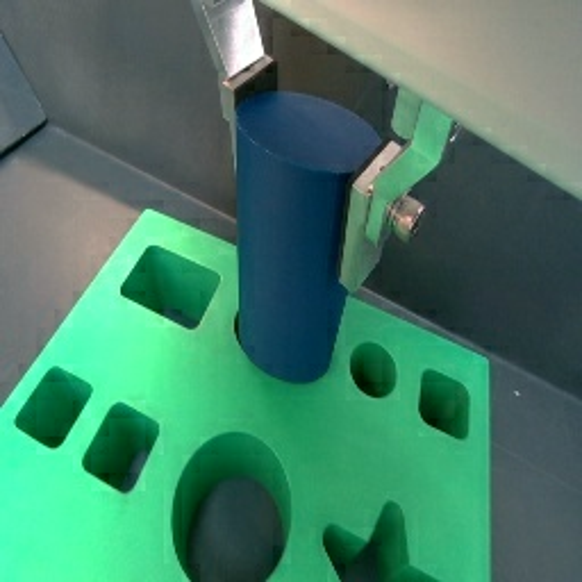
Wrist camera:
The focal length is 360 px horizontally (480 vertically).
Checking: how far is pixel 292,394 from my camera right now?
7.3 in
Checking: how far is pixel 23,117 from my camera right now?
13.8 in
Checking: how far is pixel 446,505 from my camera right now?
6.4 in
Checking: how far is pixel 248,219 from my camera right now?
5.6 in
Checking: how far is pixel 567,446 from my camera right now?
9.3 in
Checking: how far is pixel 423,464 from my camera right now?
6.8 in
